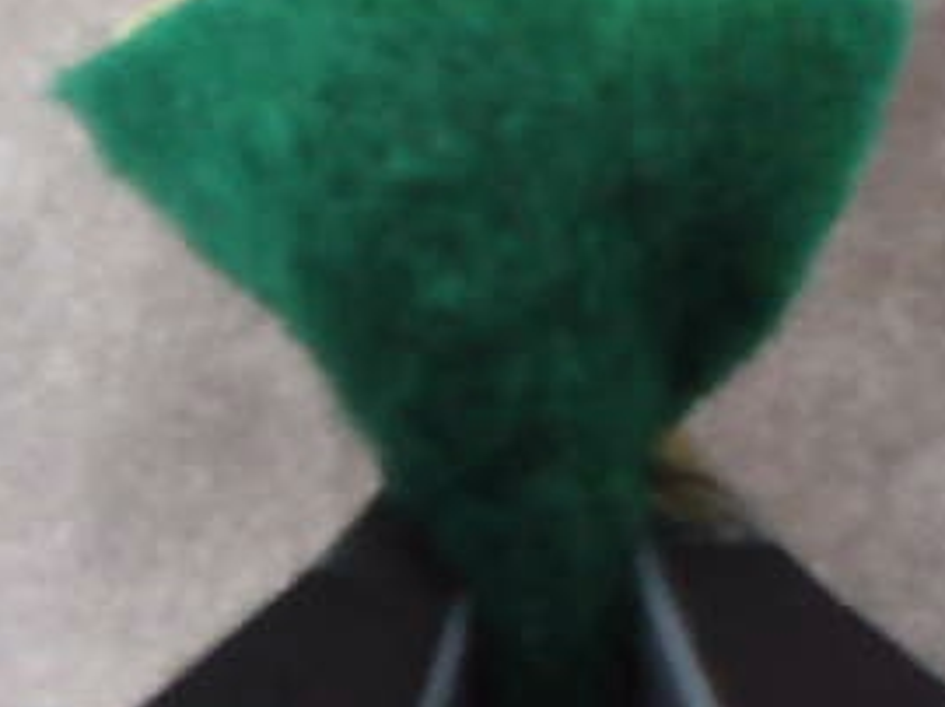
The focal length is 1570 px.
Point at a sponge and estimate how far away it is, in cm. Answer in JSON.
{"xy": [526, 145], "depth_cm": 10.1}
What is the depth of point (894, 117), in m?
0.152
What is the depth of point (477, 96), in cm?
10.1
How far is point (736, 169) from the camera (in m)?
0.107
